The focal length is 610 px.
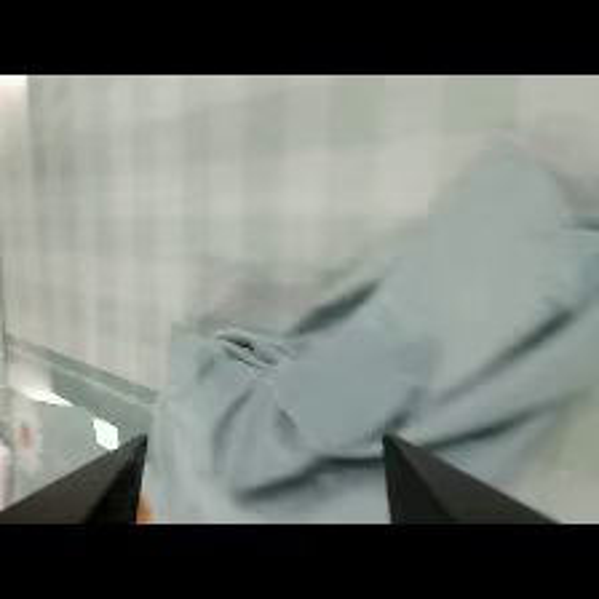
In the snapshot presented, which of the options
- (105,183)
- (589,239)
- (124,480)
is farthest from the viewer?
(105,183)

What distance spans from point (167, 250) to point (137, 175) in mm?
74

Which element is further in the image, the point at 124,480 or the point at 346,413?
the point at 346,413

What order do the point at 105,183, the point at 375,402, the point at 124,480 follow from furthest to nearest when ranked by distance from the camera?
the point at 105,183, the point at 375,402, the point at 124,480

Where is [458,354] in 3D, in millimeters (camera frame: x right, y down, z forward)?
(103, 11, 318)

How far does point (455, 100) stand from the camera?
29.7cm

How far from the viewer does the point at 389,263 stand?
1.119ft

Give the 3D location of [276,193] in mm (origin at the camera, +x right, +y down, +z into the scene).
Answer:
(11, -91, 401)

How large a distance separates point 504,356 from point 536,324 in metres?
0.023

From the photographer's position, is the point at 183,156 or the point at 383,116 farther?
the point at 183,156

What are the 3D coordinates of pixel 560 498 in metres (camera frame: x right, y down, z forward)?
(0.143, 0.079, 0.294)

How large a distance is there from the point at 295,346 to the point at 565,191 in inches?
7.54

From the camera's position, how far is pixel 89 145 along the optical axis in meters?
0.587

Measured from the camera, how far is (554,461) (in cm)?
29.3

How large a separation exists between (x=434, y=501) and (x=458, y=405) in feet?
0.578

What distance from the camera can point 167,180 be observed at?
0.496 metres

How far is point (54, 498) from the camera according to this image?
0.468 feet

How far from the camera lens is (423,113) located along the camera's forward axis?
0.310 meters

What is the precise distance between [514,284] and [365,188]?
0.101 m

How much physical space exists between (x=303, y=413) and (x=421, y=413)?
88 mm

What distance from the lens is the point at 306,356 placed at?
1.315ft

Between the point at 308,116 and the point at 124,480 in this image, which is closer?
the point at 124,480

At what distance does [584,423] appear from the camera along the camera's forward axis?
0.279 meters
